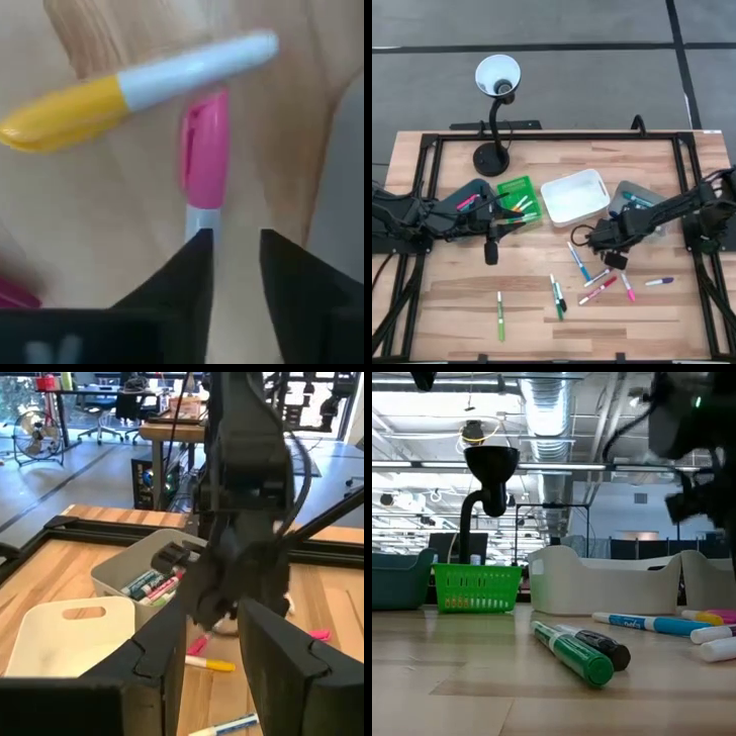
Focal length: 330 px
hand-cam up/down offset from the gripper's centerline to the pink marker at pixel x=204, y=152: 3 cm up
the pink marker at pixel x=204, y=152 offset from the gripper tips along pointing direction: 1 cm
